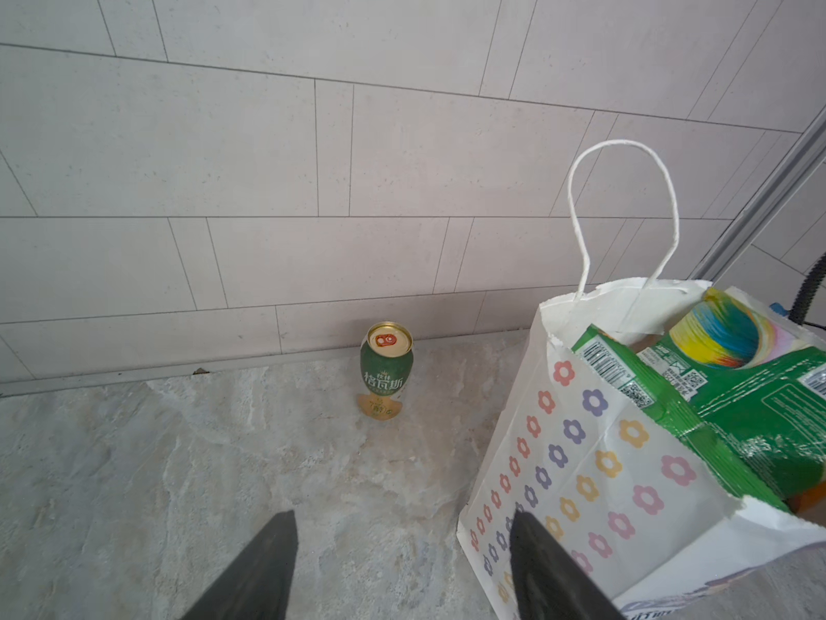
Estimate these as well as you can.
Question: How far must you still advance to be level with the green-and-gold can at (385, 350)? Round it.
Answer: The green-and-gold can at (385, 350) is 28 cm ahead.

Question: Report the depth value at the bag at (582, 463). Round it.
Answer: About 19 cm.

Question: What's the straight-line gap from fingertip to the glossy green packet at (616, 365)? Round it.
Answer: Around 19 cm, I'd say.

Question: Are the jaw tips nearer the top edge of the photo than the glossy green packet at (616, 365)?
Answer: No.

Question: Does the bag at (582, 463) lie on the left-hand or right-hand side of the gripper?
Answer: Looks like right.

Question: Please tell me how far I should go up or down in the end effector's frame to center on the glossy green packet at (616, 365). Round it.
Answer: Go 3 cm down.

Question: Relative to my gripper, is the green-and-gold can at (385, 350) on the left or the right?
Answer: Hmm, left.

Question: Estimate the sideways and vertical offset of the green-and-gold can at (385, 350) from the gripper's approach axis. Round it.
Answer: You'd move 1 cm left and 11 cm down.

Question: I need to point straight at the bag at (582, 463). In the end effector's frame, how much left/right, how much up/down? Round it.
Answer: You'd move 10 cm right and 6 cm down.

